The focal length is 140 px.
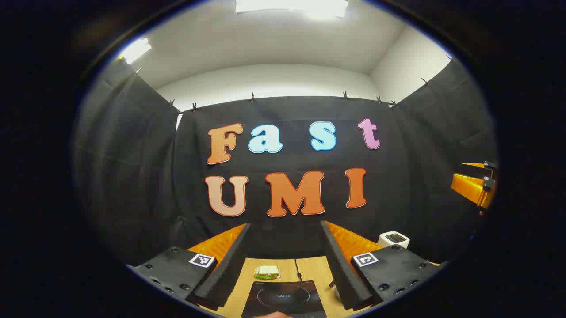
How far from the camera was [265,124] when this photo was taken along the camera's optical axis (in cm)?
105.6

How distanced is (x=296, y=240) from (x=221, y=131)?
1074 millimetres

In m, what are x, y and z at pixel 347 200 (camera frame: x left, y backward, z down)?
(-0.423, -0.824, 0.298)

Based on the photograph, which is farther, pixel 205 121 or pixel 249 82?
pixel 249 82

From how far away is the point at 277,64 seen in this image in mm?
2312

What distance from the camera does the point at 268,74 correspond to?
2.290 meters

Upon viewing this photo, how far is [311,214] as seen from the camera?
0.814 meters

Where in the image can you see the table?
[316,269]

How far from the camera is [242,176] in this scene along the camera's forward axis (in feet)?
2.970

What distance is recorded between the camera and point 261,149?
97.3 centimetres

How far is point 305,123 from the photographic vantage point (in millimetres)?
1042

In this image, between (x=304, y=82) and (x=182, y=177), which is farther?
(x=304, y=82)

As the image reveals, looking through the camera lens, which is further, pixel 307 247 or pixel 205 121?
pixel 205 121

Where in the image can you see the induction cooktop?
[284, 299]

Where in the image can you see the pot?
(333,286)

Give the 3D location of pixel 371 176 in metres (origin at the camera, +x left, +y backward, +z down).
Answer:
(-0.637, -0.864, 0.131)

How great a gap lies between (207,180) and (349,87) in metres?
2.865

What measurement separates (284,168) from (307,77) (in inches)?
91.69

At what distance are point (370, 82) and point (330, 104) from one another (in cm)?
233.5

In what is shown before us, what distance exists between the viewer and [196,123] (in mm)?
1088
